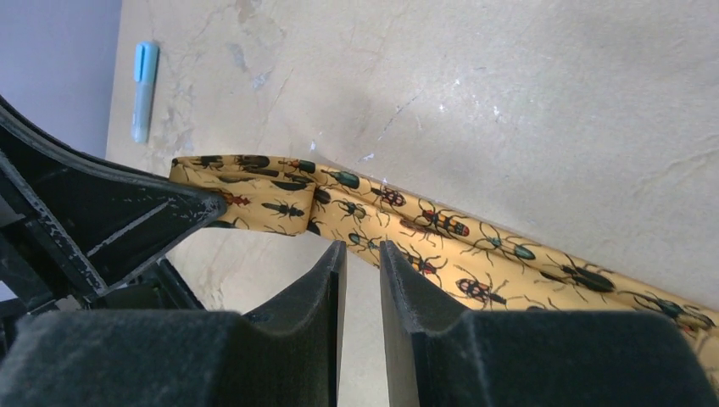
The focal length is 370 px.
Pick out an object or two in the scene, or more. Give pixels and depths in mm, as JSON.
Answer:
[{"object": "blue pen", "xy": [145, 89], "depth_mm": 430}]

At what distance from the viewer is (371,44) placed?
23.6 centimetres

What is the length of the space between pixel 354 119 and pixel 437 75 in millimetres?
65

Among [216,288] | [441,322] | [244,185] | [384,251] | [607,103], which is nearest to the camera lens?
[441,322]

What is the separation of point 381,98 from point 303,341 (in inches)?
7.92

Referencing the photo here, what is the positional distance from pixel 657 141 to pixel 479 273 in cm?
9.7

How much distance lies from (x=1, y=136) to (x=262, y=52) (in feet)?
0.65

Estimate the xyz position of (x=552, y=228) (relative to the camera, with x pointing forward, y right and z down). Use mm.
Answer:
(178, 91, 9)

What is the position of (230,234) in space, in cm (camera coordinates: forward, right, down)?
(35.6, -13.2, 2.4)

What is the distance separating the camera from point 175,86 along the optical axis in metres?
0.40

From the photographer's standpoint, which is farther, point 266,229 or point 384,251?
point 266,229

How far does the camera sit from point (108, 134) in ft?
1.76

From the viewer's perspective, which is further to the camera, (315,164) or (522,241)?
(315,164)

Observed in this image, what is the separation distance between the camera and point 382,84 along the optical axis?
23.3cm

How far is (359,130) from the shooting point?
248 millimetres

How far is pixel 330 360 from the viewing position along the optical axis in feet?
0.31

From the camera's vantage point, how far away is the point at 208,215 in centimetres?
22.4

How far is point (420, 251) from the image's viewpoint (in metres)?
0.21
